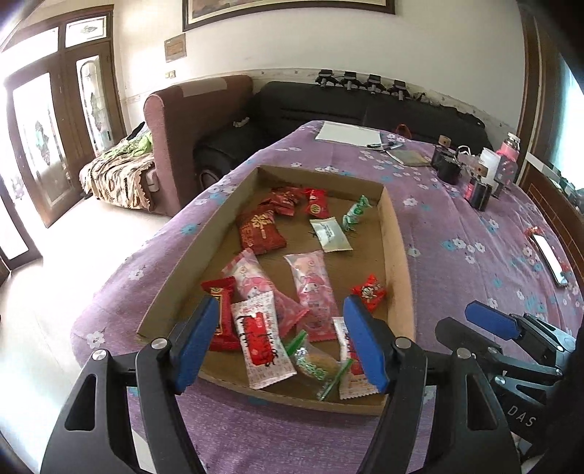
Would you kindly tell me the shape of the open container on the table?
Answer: Rectangular with rounded corners.
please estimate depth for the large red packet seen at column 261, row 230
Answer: Roughly 10.2 inches.
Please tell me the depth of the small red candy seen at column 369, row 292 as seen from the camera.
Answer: Roughly 7.8 inches.
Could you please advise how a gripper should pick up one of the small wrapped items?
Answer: Gently, with a light pinch.
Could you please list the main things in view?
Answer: A tray of colourful wrapped items on a patterned tablecloth, black gripper fingers, a dark sofa, bottles and glass-paned doors.
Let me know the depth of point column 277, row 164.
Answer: Roughly 16.6 inches.
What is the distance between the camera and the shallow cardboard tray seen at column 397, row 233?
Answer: Roughly 9.2 inches.
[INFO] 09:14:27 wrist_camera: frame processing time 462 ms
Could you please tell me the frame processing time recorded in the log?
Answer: 462 ms
